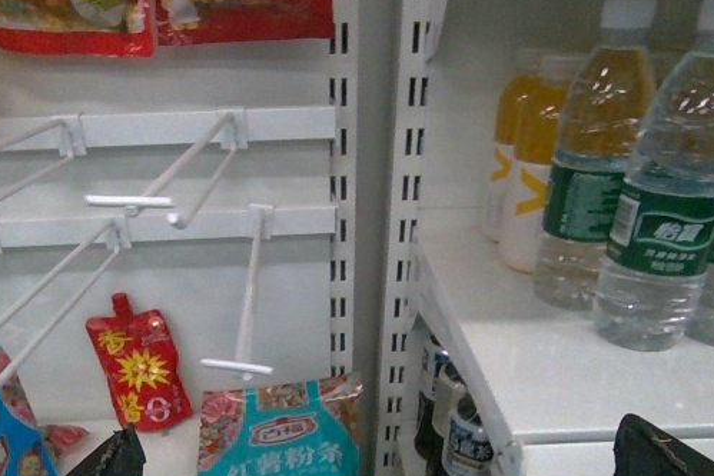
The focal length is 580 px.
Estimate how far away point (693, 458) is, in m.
0.086
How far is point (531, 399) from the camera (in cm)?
36.8
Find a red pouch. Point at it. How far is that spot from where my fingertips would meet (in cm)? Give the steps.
Where the fingertips would meet: pixel (372, 454), depth ≈ 10.0 cm
Red pouch: pixel (133, 342), depth ≈ 66.4 cm
Forward = object depth - fingertip depth = 66.4 - 10.0 = 56.4 cm
Right of the fingertips ≈ -22.5 cm
Down from the fingertips ≈ -0.2 cm
Total distance = √(forward² + right² + down²) = √(56.4² + (-22.5)² + (-0.2)²) = 60.7 cm
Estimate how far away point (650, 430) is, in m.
0.094
